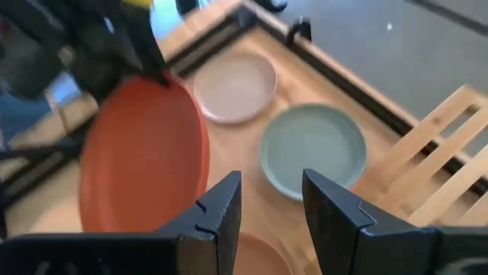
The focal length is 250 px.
Tell me the sideways offset of the pale blue-green plate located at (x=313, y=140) relative to the end effector. (in cm) Return JSON. Use signs: + is right.
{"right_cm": 10.9}
From the tips of the fingers, how far forward along the approach axis is the pale blue-green plate (cm)? Return JSON.
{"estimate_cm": 33.7}
